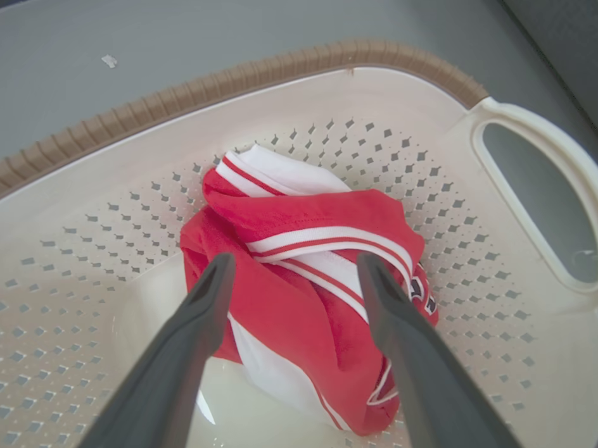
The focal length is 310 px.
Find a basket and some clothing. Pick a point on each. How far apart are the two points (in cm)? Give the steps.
Basket: at (87, 240), depth ≈ 16.9 cm
Clothing: at (309, 284), depth ≈ 17.3 cm
Difference across the image ≈ 12.6 cm
Depth difference = 17.3 - 16.9 = 0.4 cm
Total distance = sqrt(difference across the image^2 + depth difference^2) = sqrt(12.6^2 + 0.4^2) = 12.6 cm
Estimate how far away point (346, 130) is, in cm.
18.2
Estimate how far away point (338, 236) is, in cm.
17.4
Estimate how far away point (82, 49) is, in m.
0.277
